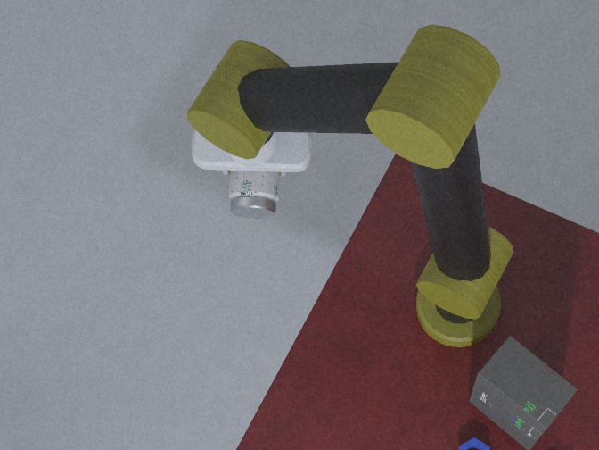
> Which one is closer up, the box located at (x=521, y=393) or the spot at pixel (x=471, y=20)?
box located at (x=521, y=393)
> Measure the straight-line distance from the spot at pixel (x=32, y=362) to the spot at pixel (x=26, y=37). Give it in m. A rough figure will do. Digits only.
0.8
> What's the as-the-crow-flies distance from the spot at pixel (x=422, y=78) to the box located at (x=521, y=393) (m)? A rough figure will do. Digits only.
0.5
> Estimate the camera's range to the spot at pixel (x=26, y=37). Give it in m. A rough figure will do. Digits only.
2.6
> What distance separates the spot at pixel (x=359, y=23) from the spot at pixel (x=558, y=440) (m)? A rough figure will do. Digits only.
1.4
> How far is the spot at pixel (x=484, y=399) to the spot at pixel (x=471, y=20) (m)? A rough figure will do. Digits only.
1.4
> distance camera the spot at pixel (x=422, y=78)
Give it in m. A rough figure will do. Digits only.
0.9
